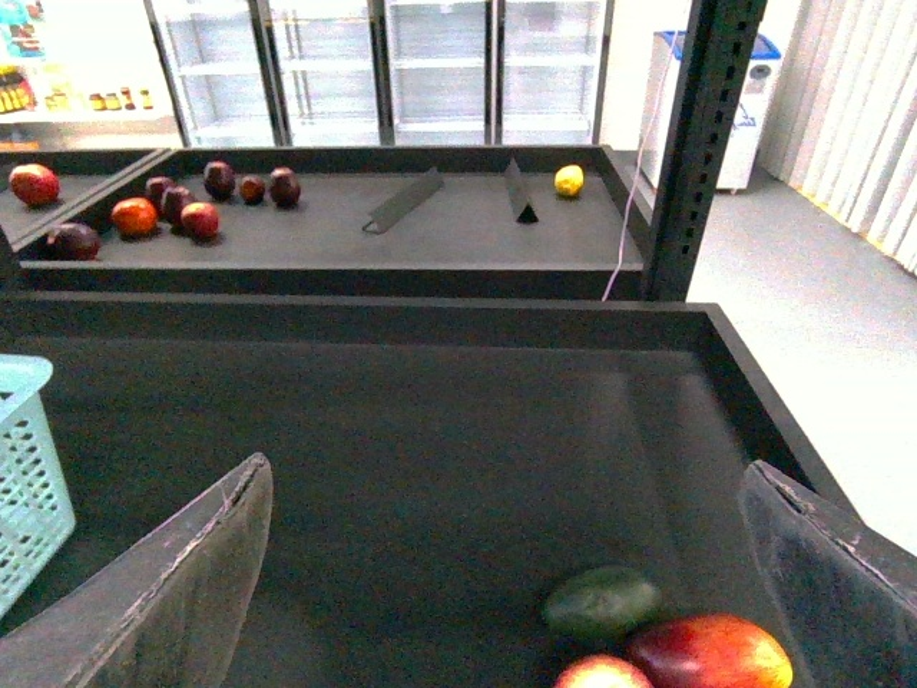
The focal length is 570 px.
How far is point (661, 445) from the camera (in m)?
0.690
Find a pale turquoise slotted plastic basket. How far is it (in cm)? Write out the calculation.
Pixel: (27, 473)
Endpoints: (37, 357), (37, 574)
Size in the image = 574 - 357 = 217 px
Physical size ~ 20.3 cm
Distance from the camera = focal length * physical size / size in the image = 570 * 20.3 / 217 = 53.3 cm
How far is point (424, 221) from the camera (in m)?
1.274
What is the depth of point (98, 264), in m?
0.970
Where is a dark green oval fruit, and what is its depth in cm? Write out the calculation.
Pixel: (601, 602)
Endpoints: (552, 630), (650, 580)
Size in the image = sqrt((650 - 552)**2 + (630 - 580)**2) = 110 px
Physical size ~ 9.4 cm
Distance from the camera = focal length * physical size / size in the image = 570 * 9.4 / 110 = 48.7 cm
